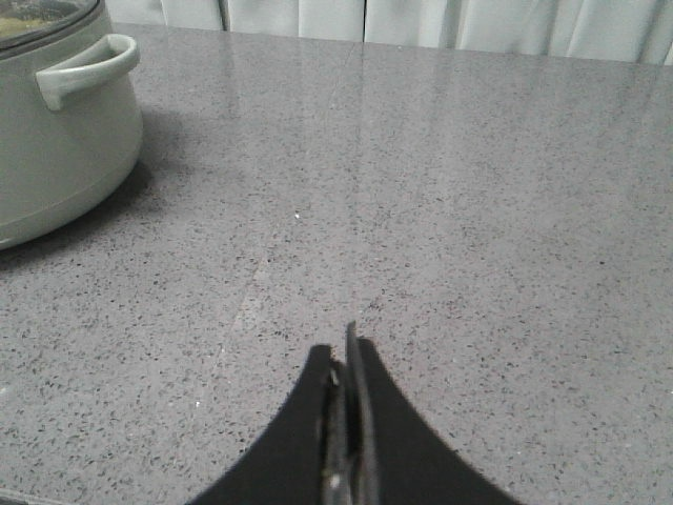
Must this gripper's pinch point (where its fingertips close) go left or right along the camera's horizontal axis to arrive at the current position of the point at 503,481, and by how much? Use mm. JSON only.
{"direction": "right", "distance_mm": 77}

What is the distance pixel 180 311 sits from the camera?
32.4 cm

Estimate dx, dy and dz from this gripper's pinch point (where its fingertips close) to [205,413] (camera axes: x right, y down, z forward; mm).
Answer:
(-69, 58, 154)

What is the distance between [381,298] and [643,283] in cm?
17.9

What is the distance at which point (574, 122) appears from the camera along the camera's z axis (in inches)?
21.04

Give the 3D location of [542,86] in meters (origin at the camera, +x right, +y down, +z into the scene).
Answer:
(0.240, -0.177, 0.600)

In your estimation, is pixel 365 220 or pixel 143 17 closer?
pixel 365 220

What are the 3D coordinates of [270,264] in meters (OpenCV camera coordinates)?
(-0.043, 0.017, 0.359)

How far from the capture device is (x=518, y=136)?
510 mm

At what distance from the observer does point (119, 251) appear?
1.201ft

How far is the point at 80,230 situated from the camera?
0.38m

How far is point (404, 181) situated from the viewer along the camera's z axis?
1.456 feet

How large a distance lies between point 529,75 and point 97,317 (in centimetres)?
54.8

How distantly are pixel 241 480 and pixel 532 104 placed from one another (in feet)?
1.89

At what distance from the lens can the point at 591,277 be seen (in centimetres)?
35.6

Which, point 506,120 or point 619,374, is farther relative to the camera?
point 506,120

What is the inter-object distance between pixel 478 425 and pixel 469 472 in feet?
0.72

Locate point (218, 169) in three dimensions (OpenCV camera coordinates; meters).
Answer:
(-0.100, -0.061, 0.451)

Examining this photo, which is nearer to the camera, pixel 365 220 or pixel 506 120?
pixel 365 220

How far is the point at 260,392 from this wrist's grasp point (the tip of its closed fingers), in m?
0.18

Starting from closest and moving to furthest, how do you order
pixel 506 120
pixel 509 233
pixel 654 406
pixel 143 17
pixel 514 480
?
pixel 514 480, pixel 654 406, pixel 509 233, pixel 506 120, pixel 143 17

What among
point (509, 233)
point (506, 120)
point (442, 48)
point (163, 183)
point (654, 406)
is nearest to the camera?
point (654, 406)

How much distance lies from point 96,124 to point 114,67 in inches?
2.00

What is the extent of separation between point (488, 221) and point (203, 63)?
16.38 inches

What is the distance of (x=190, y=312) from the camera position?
32.3 centimetres

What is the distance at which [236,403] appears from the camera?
0.902 feet

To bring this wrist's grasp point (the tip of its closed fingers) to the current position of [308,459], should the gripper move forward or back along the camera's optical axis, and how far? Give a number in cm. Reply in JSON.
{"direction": "back", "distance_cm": 4.5}
